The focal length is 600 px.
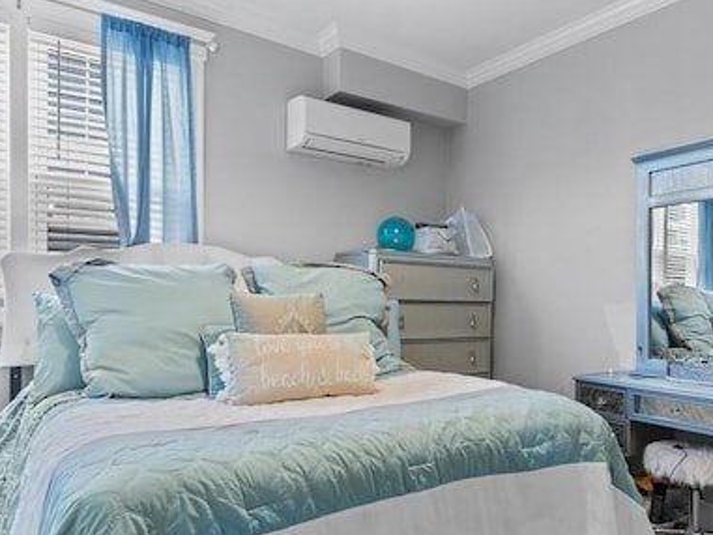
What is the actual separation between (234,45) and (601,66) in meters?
1.95

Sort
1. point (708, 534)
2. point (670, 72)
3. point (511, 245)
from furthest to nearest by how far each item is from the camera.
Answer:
point (511, 245), point (670, 72), point (708, 534)

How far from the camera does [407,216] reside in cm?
393

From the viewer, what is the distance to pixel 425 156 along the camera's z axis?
403 cm

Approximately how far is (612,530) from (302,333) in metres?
1.19

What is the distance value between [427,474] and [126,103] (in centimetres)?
232

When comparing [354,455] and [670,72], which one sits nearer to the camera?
[354,455]

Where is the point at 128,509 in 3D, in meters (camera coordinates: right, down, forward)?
(-0.39, 0.42, 1.07)

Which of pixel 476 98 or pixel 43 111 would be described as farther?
pixel 476 98

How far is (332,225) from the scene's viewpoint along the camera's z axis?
11.9 feet

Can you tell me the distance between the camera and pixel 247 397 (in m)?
1.87

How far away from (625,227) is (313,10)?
1.97 metres

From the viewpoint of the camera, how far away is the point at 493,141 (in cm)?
380

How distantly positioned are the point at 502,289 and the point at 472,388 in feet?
5.90

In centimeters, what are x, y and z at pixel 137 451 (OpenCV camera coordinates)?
(-45, 38, 127)

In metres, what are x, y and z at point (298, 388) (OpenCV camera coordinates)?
(-0.18, 0.39, 1.92)

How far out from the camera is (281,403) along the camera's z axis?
6.14 feet

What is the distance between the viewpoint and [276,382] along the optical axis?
190cm

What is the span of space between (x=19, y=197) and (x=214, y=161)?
90cm

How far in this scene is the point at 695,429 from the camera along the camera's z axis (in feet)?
7.47

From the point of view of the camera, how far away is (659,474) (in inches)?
92.9

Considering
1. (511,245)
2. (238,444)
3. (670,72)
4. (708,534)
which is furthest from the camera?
(511,245)

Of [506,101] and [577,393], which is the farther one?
[506,101]
